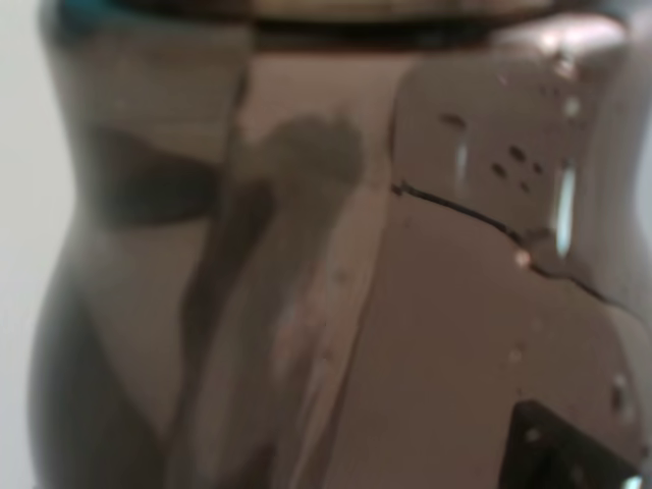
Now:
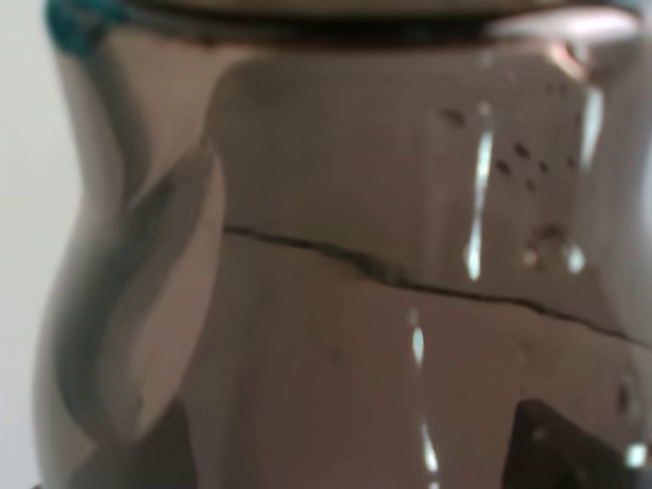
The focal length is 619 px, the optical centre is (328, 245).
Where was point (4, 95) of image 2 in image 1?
out of view
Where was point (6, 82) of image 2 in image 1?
out of view
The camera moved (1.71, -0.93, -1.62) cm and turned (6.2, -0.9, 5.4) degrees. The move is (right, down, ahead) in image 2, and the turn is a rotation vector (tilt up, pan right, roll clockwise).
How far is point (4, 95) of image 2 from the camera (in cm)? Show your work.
In image 1: out of view, so can't triangulate
Depth ≈ 22.2 cm
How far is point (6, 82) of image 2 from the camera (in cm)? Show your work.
In image 1: out of view, so can't triangulate
Depth ≈ 22.1 cm
